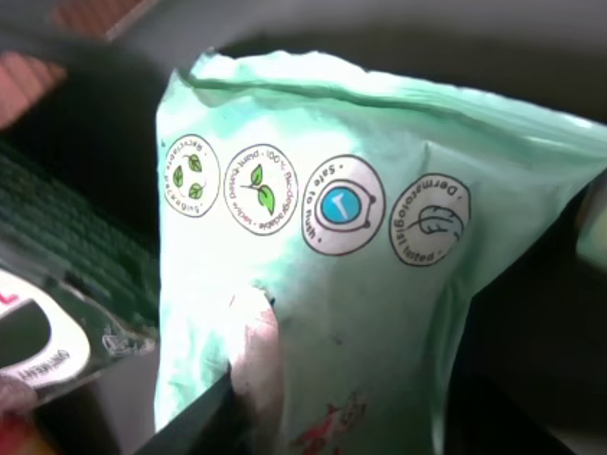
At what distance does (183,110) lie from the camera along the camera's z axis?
0.08 metres

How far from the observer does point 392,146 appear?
0.07 meters

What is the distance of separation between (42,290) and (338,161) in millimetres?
64

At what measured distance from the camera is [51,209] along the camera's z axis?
0.315 ft

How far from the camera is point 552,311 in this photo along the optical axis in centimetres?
8.6

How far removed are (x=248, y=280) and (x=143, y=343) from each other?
4.4 centimetres

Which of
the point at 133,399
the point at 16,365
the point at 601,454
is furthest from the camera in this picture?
the point at 133,399

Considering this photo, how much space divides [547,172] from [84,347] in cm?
10.0

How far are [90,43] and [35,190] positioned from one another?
0.03 metres

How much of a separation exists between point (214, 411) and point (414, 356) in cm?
3.3

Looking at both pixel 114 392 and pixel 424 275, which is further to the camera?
pixel 114 392

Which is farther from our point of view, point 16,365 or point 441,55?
point 16,365

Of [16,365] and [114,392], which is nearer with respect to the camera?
[16,365]

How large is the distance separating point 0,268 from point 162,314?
0.03 meters

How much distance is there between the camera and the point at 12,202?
0.09 m

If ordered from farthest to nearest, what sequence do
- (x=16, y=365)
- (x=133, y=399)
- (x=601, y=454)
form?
(x=133, y=399) → (x=16, y=365) → (x=601, y=454)

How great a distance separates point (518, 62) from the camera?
7.9cm

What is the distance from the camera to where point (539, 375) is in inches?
3.52

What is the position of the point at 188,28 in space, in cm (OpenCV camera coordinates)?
(-2.3, -4.1, 9.9)

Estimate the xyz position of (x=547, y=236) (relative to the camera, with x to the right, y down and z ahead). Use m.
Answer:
(0.046, 0.002, 0.084)

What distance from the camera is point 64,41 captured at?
0.09 meters

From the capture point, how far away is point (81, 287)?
0.10 metres

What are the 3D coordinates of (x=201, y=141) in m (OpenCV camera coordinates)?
(-0.016, -0.014, 0.077)
